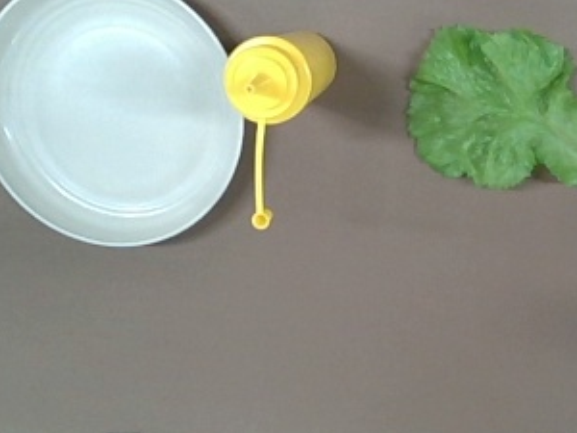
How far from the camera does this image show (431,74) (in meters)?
0.505

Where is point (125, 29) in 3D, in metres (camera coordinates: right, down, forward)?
(-0.114, -0.135, 0.555)

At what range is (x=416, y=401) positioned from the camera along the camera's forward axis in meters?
0.592

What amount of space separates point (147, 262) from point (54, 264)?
75mm

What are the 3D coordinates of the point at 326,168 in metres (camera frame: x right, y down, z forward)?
(0.029, -0.036, 0.557)

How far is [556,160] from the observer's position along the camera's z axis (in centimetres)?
50.0

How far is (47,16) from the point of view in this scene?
0.558 meters

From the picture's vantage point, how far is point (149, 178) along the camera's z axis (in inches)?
22.97

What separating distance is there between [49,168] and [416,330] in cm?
30.4

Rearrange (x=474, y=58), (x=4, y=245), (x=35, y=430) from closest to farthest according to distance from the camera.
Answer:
(x=474, y=58) < (x=4, y=245) < (x=35, y=430)

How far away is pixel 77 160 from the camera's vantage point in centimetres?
59.1

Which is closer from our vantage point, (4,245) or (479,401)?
(479,401)

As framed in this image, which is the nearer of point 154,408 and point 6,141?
point 6,141

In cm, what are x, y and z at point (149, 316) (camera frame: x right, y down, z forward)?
(-10.7, 7.9, 62.2)

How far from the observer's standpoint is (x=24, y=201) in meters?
0.589

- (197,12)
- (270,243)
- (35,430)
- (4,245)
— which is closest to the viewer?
(197,12)

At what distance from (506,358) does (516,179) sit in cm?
15.0

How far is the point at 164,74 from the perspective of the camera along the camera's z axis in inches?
22.01

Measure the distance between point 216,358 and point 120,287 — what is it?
0.309 ft

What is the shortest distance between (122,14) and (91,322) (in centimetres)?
24.6

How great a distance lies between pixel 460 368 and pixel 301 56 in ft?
0.974

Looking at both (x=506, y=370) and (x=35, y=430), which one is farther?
(x=35, y=430)

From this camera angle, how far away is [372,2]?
0.517 m
